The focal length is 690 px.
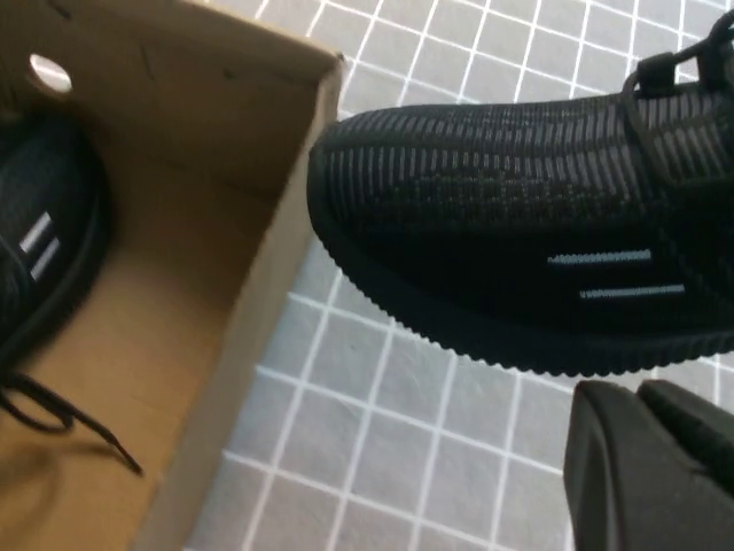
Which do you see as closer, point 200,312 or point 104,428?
point 104,428

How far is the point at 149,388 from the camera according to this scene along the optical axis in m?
0.361

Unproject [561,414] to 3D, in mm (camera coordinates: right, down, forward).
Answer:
(111, 70, 392)

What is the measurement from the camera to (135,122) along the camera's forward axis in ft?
1.318

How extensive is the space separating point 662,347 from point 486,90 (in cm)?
35.4

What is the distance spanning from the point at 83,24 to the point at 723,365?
0.404 metres

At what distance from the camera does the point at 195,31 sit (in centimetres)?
32.9

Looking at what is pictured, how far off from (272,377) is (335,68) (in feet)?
0.541

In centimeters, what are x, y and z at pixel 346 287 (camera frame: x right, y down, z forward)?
(-1.0, -0.2, 41.1)

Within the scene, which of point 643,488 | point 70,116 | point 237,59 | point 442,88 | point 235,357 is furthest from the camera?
point 442,88

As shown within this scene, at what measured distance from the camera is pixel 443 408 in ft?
1.262

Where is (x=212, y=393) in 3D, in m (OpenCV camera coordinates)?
(-0.057, 0.038, 0.262)

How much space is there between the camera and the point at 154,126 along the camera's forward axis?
1.310 feet

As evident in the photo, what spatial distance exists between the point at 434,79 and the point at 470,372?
0.221m

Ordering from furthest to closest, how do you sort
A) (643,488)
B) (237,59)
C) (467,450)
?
(467,450), (237,59), (643,488)

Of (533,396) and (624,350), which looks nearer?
(624,350)

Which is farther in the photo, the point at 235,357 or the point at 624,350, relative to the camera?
the point at 235,357

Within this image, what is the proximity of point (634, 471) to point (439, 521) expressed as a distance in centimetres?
29.2

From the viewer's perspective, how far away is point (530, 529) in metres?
0.360

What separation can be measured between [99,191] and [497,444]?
0.835ft

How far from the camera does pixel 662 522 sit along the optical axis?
2.72 inches

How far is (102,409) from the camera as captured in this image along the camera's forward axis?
1.157 feet

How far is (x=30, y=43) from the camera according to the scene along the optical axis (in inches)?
14.86
